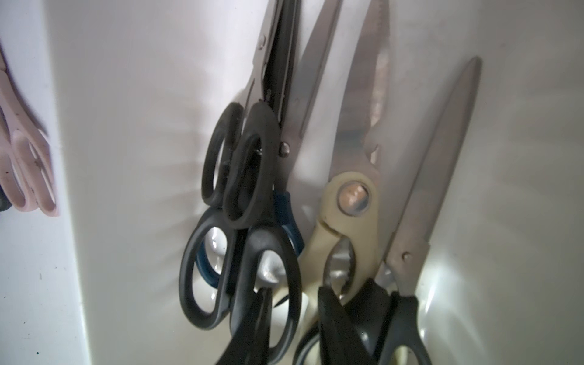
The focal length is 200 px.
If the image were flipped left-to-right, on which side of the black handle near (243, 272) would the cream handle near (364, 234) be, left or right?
Left.

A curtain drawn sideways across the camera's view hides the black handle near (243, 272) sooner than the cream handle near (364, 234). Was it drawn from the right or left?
Left.

